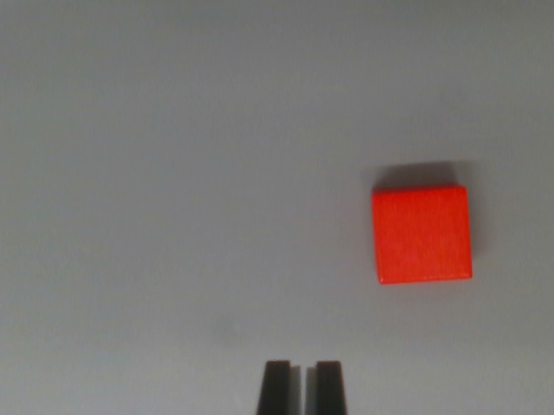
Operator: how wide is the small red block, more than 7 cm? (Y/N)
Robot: N
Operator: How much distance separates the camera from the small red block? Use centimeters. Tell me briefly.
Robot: Depth: 33 cm.
